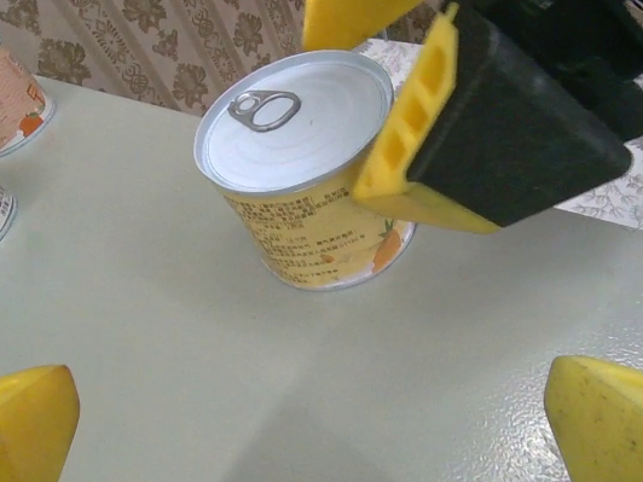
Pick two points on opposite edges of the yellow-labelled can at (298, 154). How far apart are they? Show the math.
Physical size ≈ 9.4 cm
Edge pixels: (284, 58), (318, 287)
Size in pixels = √((318 - 284)² + (287 - 58)²) = 232 px
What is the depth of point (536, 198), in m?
0.12
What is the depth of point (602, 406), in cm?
7.7
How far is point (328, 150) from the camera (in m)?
0.15
